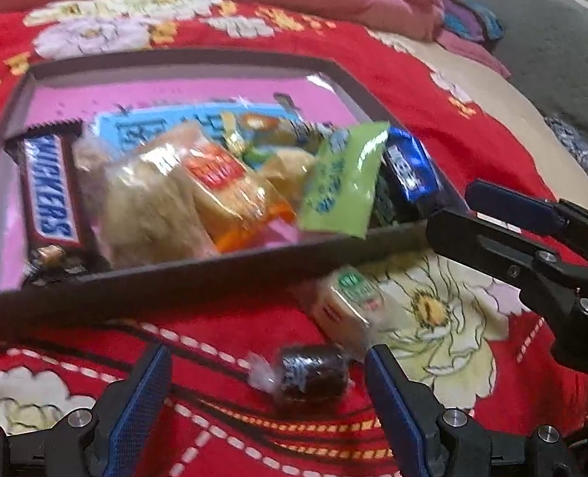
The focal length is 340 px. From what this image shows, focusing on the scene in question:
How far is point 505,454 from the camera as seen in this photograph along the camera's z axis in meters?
0.062

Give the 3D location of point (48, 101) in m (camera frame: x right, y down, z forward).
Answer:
(-0.194, -0.115, 0.208)

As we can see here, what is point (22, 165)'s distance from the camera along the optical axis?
0.359ft

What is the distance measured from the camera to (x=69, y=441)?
0.187ft

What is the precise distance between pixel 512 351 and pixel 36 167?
0.283 m

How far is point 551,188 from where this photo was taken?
44.1 cm

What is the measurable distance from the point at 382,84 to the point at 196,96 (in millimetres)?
229

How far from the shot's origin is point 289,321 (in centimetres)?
16.4

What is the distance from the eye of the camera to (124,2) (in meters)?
0.392

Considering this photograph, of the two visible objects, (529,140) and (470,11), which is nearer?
(529,140)

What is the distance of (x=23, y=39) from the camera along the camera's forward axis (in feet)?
0.873

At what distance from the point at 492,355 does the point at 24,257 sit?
27.4 centimetres

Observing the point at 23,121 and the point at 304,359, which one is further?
the point at 23,121

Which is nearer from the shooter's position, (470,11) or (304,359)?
(304,359)

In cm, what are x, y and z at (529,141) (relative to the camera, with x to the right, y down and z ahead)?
(49.2, -20.9, 57.1)

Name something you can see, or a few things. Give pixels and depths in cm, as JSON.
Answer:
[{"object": "dark wrapped candy", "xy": [306, 373], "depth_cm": 13.3}, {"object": "tray", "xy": [145, 284], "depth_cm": 12.9}]

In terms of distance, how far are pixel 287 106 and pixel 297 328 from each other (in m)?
0.209

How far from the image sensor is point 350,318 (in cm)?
15.1
